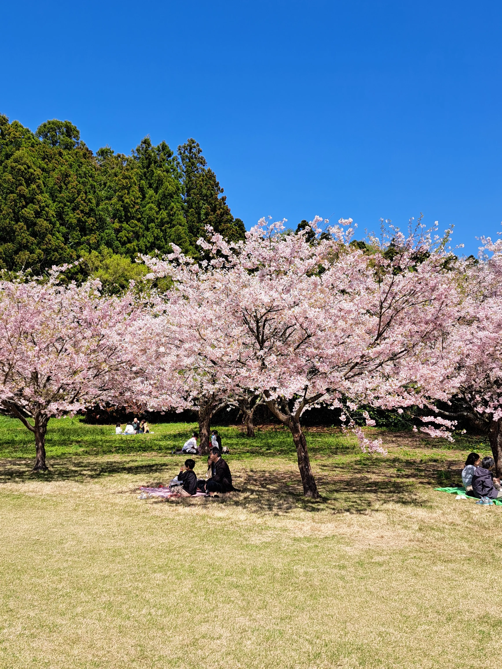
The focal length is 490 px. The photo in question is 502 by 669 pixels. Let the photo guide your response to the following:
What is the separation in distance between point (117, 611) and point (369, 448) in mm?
7325

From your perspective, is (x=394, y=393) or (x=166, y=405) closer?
(x=394, y=393)

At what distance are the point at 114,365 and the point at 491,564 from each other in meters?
12.9

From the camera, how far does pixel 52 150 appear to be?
54.4m

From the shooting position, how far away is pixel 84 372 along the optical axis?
597 inches

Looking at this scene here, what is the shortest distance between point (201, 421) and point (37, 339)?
7908 millimetres

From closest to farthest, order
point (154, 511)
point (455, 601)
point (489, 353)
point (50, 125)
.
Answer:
point (455, 601)
point (154, 511)
point (489, 353)
point (50, 125)

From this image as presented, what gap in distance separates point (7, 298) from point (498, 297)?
54.7 ft

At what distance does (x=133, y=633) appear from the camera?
17.8 ft

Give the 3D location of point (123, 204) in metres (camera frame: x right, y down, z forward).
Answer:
(-14.22, -14.54, 54.66)

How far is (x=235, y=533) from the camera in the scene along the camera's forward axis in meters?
9.31

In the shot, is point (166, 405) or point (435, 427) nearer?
point (166, 405)

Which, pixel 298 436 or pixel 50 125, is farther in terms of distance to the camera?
pixel 50 125

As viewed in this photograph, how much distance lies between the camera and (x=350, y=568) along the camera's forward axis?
7.38 metres

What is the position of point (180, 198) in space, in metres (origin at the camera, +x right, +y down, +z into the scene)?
(-8.30, -15.95, 57.22)

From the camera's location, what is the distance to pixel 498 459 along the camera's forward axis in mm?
14039

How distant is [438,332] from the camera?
14469mm

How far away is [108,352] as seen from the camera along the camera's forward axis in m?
16.7

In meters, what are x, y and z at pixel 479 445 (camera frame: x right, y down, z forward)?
(10.33, 5.02, 22.12)

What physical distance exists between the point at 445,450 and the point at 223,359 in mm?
13652

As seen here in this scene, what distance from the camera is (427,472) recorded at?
623 inches

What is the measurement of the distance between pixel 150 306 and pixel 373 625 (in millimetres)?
20430

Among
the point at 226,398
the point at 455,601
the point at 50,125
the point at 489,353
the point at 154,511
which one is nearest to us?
the point at 455,601
